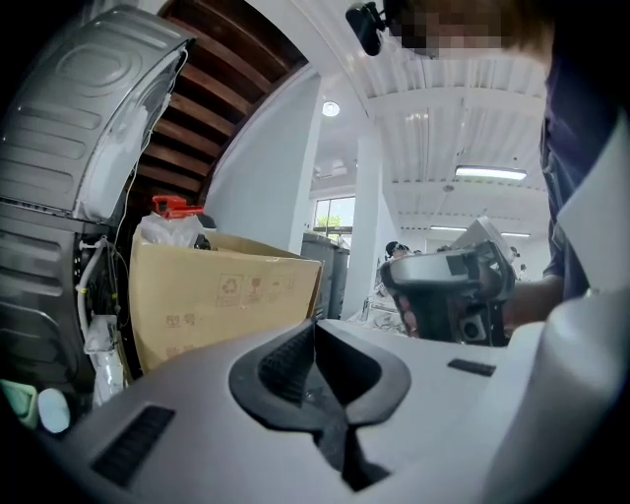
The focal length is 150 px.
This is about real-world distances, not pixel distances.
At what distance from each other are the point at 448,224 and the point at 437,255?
5.70m

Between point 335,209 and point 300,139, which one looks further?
point 335,209

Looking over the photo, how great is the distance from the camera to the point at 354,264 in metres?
1.42

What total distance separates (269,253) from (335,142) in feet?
14.91

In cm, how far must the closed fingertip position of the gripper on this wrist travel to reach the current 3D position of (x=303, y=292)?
40.4

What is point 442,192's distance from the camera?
2.44 m

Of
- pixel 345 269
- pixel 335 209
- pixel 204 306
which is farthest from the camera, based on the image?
pixel 335 209

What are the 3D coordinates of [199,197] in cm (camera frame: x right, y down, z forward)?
(-144.3, -66.2, 152.4)

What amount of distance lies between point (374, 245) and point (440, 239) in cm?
598.9

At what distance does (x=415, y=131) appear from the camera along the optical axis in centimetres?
135.9

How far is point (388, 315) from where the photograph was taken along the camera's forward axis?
107.9 cm

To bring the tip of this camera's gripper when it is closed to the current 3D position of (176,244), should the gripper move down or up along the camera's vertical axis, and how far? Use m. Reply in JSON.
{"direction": "up", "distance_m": 0.070}

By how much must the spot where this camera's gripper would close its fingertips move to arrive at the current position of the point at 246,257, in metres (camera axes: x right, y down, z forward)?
(-0.152, -0.039, 0.186)

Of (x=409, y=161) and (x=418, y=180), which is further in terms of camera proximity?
(x=418, y=180)

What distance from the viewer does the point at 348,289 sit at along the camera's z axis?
1.43 meters

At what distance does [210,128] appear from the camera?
3.129ft

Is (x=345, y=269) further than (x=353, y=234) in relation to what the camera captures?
Yes

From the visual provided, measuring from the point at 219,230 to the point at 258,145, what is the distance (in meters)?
0.85

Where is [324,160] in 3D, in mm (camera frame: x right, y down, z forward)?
(325, -3230, 4893)

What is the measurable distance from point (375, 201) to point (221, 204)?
4.954 feet

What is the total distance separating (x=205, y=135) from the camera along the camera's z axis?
103.3cm

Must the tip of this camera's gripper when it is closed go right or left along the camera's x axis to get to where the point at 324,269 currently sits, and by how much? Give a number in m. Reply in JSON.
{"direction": "right", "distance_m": 0.065}

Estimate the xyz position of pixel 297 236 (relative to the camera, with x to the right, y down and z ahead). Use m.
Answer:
(-0.091, -0.071, 0.762)

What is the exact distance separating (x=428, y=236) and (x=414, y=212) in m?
2.19

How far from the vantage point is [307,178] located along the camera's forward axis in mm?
779

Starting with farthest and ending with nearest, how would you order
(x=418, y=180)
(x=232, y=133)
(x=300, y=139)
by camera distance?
(x=418, y=180) → (x=232, y=133) → (x=300, y=139)

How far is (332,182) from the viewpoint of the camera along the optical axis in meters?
5.98
